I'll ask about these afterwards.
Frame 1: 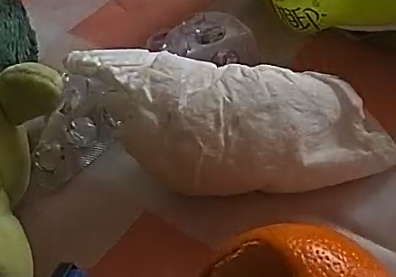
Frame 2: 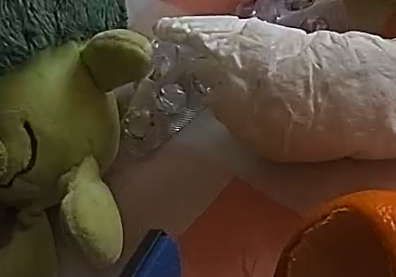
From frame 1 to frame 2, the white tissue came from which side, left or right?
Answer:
Left
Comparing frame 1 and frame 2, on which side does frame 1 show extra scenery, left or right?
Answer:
Right
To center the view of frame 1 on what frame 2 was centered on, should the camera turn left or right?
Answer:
Left
